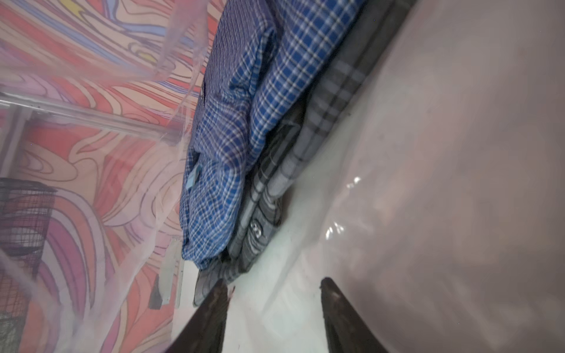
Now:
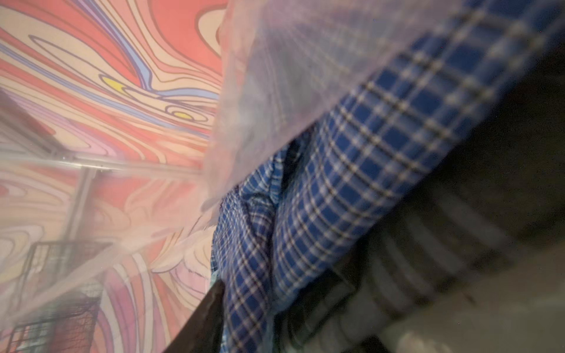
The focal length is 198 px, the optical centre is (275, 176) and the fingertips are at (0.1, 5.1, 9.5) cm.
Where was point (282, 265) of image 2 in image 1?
[257, 117]
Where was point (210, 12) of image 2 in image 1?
out of view
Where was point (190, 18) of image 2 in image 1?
out of view
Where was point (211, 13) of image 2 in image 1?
out of view
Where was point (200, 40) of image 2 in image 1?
out of view
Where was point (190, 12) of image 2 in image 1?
out of view
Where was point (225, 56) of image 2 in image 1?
out of view
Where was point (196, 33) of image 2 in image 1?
out of view
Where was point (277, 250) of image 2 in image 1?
[254, 112]
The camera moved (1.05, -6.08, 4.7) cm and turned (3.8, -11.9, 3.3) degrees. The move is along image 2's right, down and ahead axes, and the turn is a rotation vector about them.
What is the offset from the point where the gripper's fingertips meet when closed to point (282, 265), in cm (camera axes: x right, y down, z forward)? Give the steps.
Match in image 1: (257, 117)
Lens distortion: small, but non-square pixels can throw off triangulation
Depth ~ 7.9 cm
Right of the camera ~ 0.3 cm
Down from the camera ~ 3.3 cm
Offset = (right, down, depth) - fingertips = (0.3, 3.3, 7.9) - (0.1, 5.1, 9.5) = (0.2, -1.8, -1.6) cm
Between the fingers? no
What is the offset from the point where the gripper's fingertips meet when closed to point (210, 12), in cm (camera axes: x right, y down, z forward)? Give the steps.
Match in image 1: out of view, so can't triangulate
Depth ~ 21.3 cm
Right of the camera ~ -7.0 cm
Down from the camera ~ -16.5 cm
Offset = (right, down, depth) - fingertips = (-7.0, -16.5, 21.3) - (0.1, 5.1, 9.5) = (-7.1, -21.6, 11.8) cm
Between the fingers? no
